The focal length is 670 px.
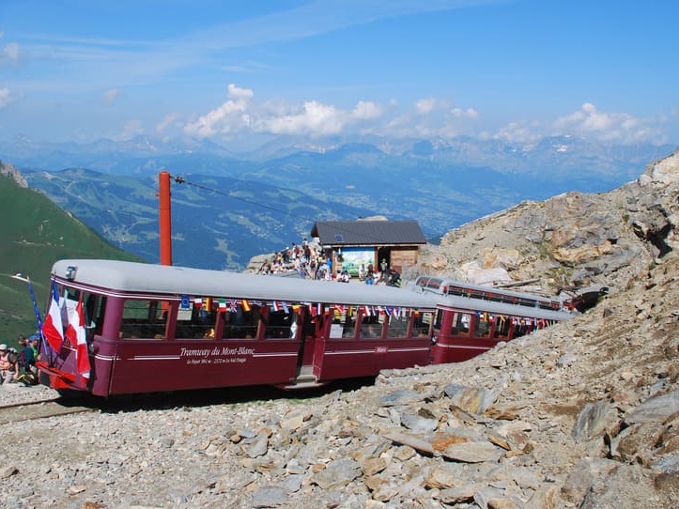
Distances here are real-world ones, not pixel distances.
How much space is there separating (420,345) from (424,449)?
36.2 feet

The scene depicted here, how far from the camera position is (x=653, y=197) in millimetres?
30150

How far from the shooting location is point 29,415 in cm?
1392

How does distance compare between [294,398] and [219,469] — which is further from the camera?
[294,398]

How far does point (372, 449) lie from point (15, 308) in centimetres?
7009

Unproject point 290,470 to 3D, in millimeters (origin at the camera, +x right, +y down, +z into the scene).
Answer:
(-807, 3559, 10971)

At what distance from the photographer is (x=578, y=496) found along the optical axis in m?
8.56

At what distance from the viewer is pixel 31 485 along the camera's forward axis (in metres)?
10.7

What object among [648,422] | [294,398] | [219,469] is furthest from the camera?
[294,398]

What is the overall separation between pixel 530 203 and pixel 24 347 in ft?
109

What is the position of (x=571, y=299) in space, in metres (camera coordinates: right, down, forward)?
(10.47, 2.02, 30.24)

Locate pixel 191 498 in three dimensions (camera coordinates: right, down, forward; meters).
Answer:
(-2.35, 3.86, 10.48)

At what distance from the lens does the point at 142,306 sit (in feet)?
46.8

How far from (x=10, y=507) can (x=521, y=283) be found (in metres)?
28.9

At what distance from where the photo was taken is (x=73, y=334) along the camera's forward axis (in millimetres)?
14058

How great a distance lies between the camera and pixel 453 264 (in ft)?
125

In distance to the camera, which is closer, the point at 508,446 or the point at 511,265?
the point at 508,446

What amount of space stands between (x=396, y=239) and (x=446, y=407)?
28644 mm

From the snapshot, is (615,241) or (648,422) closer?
(648,422)

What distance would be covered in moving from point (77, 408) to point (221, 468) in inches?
177

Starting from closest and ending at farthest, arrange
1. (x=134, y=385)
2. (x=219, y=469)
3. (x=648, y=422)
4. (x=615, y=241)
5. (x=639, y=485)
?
(x=639, y=485), (x=648, y=422), (x=219, y=469), (x=134, y=385), (x=615, y=241)

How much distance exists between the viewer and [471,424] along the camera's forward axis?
38.3 feet

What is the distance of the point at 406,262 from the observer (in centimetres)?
4162
